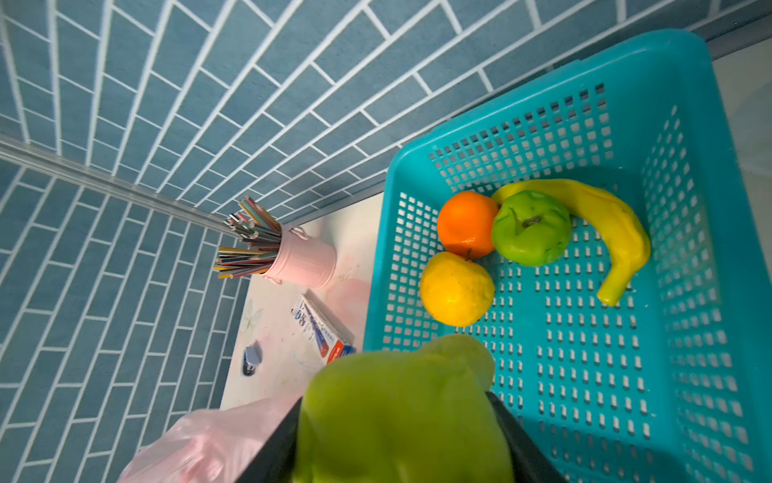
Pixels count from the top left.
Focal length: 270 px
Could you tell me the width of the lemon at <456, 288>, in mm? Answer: Roughly 73 millimeters
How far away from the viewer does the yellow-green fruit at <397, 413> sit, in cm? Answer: Roughly 6.7 centimeters
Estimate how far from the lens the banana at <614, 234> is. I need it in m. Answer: Roughly 0.233 meters
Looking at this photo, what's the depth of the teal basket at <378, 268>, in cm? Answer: Roughly 30.0 centimeters
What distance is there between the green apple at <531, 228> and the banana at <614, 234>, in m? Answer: Roughly 0.066 meters
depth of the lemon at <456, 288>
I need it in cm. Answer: Roughly 26.5 centimeters
